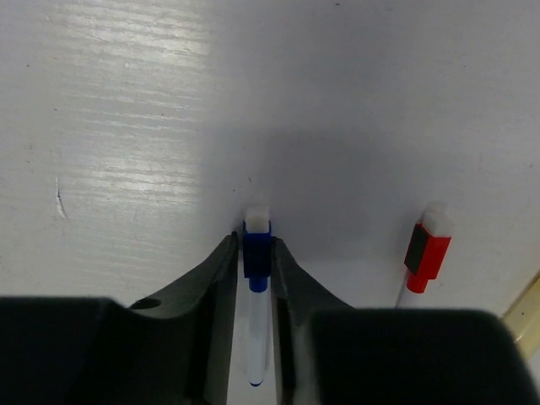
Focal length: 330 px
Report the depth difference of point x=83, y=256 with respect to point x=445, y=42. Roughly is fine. ~1 inch
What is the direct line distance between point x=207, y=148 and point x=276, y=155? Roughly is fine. ~1 inch
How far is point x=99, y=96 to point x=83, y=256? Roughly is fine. ~3 inches
